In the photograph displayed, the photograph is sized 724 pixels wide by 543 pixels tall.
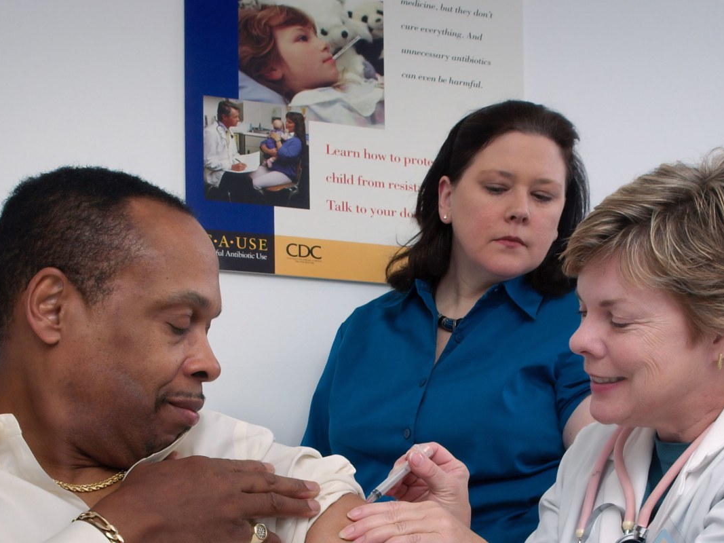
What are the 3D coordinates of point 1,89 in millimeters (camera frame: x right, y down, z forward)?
(-712, -362, 2267)

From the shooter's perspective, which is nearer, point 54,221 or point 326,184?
point 54,221

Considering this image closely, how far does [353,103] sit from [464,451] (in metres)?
0.90

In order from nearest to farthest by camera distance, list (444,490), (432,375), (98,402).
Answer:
(98,402) → (444,490) → (432,375)

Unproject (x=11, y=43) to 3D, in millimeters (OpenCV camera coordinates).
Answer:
(-699, -456, 2288)

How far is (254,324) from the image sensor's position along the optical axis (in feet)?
7.94

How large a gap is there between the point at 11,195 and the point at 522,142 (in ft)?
3.45

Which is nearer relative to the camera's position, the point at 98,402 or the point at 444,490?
the point at 98,402

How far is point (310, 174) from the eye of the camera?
2485mm

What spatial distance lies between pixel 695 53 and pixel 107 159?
5.16 feet

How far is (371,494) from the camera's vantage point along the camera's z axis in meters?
1.74

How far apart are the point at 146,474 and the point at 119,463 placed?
146 mm

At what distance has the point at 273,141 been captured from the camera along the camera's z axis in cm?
246

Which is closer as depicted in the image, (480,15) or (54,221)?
(54,221)

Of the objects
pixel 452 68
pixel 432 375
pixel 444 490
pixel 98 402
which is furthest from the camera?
pixel 452 68

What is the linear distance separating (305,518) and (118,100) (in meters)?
1.13

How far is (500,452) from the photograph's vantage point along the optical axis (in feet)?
6.59

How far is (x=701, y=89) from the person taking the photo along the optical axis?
291cm

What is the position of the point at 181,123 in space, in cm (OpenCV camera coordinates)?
(-38, -31, 240)

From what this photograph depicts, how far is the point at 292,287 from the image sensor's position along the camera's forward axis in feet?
8.07

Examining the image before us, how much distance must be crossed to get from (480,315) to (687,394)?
2.14 feet

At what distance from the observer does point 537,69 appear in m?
2.73

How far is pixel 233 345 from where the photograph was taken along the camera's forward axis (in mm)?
2403
